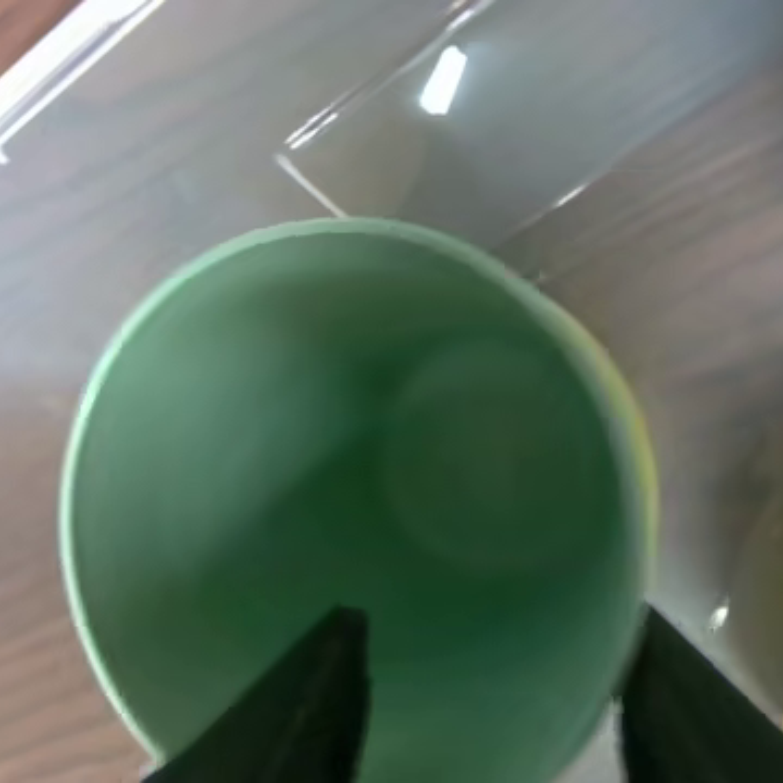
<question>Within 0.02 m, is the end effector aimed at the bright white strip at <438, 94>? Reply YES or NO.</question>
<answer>NO</answer>
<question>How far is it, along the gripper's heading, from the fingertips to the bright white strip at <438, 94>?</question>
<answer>17.2 cm</answer>
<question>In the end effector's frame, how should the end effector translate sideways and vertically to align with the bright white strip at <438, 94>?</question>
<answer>left: 1.1 cm and up: 5.9 cm</answer>
